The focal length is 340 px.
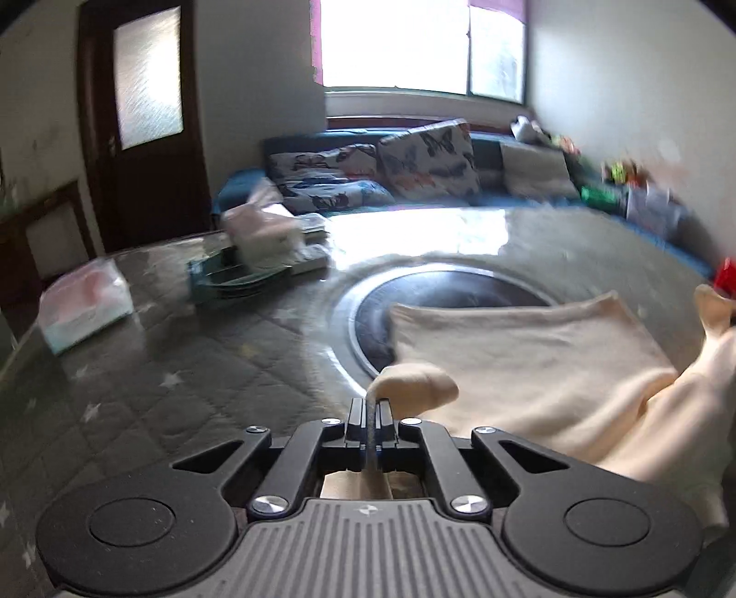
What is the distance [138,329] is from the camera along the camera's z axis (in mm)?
329

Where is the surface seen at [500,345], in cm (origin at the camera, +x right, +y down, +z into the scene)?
(12.5, 1.9, 30.9)

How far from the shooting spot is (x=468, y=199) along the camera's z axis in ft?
6.408

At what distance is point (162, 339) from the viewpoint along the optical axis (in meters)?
0.315

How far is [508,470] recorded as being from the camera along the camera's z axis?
70mm

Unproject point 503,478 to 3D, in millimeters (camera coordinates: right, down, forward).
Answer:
(31, 36, 70)

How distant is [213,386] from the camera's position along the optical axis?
0.266m

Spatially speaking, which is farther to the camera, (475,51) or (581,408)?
(475,51)

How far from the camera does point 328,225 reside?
0.569 m

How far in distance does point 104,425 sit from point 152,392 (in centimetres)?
5.8

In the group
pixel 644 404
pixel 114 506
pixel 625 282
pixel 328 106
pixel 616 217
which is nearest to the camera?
pixel 114 506

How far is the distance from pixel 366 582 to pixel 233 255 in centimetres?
44.2

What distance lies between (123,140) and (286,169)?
1.501 metres

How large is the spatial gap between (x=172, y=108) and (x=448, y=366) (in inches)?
107.14

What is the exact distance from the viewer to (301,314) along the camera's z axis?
0.352 meters

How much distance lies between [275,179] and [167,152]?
0.974m

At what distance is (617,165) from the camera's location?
1.945 m

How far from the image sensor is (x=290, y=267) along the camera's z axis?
1.321 feet

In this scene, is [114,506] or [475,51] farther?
[475,51]

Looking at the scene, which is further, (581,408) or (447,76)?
(447,76)

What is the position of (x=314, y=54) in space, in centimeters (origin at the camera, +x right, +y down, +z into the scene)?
(-35.4, -173.5, 165.4)

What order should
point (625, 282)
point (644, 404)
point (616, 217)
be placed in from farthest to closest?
point (616, 217), point (625, 282), point (644, 404)

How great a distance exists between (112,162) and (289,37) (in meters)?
1.564
